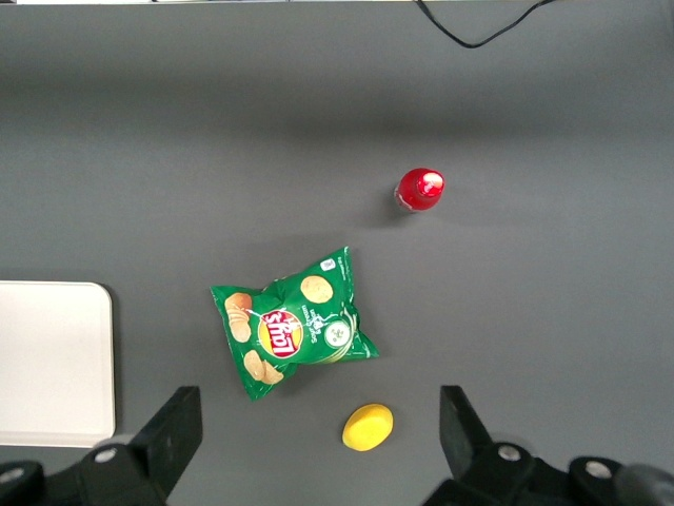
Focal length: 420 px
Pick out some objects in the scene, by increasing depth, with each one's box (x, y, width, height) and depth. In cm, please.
1. red bottle: [394, 168, 50, 44], 47.9 cm
2. green chip bag: [212, 247, 167, 154], 53.4 cm
3. yellow lemon: [342, 404, 51, 47], 58.9 cm

